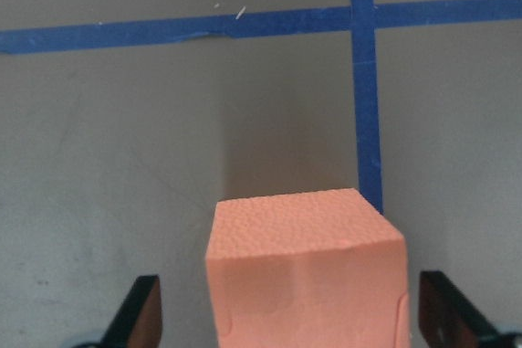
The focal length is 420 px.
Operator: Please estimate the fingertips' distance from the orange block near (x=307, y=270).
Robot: roughly 4.4 cm
